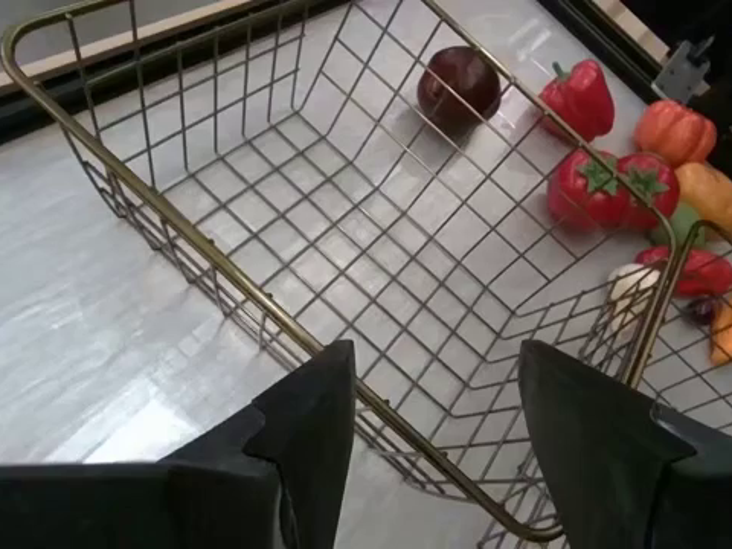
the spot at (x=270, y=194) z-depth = 34.8 cm.
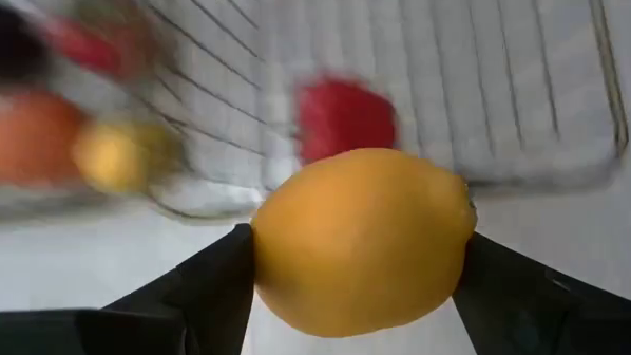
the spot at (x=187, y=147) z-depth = 28.9 cm.
